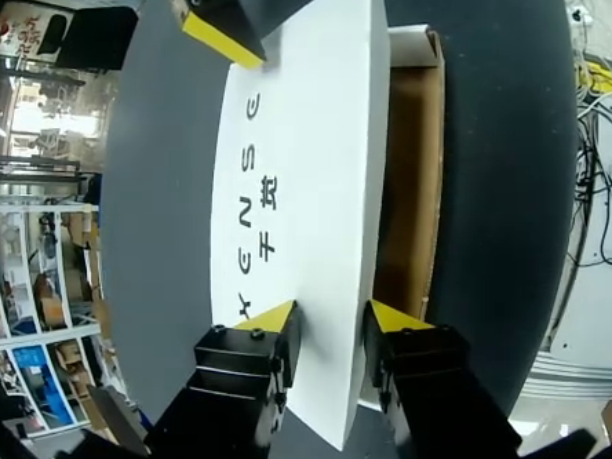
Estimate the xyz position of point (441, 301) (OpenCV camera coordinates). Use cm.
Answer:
(7.7, 4.3, 15.2)

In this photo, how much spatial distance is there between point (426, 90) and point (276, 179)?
9.4 centimetres

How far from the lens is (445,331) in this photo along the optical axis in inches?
3.11

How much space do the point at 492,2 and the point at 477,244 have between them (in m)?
0.15

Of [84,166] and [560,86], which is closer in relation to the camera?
[560,86]

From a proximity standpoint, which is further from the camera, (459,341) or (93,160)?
(93,160)

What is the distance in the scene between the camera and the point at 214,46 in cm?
10.1

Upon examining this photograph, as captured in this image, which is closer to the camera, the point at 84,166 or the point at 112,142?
the point at 112,142

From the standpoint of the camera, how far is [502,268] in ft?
0.43

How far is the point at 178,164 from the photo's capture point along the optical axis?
305mm

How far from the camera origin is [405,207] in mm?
148

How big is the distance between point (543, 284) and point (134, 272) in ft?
1.64

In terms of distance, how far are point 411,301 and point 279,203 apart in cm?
8.9

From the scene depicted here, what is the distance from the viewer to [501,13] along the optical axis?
110 mm

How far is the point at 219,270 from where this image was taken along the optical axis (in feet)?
0.56

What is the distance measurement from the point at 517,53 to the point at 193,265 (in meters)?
0.33

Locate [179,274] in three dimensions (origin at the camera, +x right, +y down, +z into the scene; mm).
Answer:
(-147, 55, 315)

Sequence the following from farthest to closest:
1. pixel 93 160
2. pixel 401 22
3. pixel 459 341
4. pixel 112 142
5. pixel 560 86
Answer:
pixel 93 160, pixel 112 142, pixel 401 22, pixel 560 86, pixel 459 341

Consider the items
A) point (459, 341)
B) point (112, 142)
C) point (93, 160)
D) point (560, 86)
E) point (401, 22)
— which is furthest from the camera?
point (93, 160)

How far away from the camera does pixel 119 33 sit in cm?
114.1

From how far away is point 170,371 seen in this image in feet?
1.22

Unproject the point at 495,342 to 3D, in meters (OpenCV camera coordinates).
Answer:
(0.107, 0.069, 0.134)

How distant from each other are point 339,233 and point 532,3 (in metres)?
0.19
